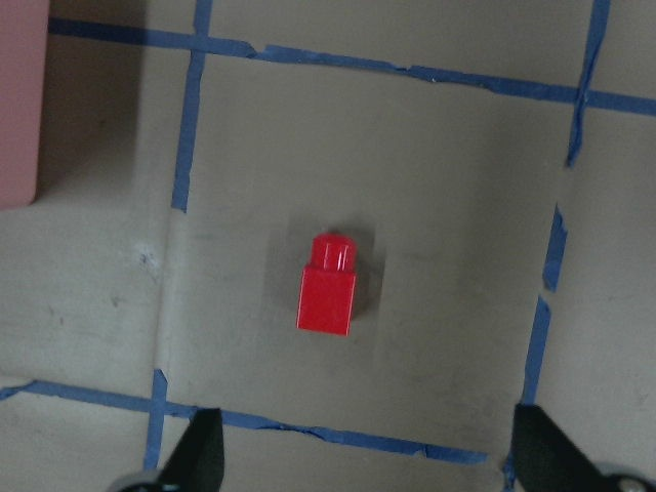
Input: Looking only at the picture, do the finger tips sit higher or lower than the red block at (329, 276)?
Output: lower
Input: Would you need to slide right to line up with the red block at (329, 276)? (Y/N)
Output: N
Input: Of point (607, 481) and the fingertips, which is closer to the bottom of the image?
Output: point (607, 481)
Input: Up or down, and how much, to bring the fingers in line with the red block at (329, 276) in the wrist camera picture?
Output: up 3.1 cm
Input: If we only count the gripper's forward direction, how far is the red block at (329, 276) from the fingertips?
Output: 11.5 cm
